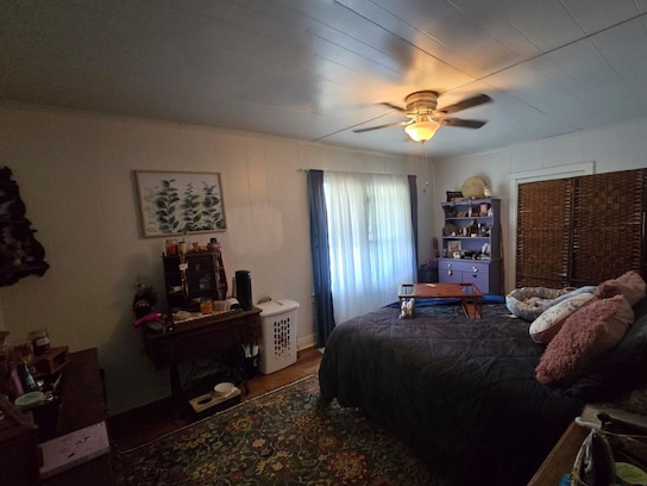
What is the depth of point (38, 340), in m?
1.874
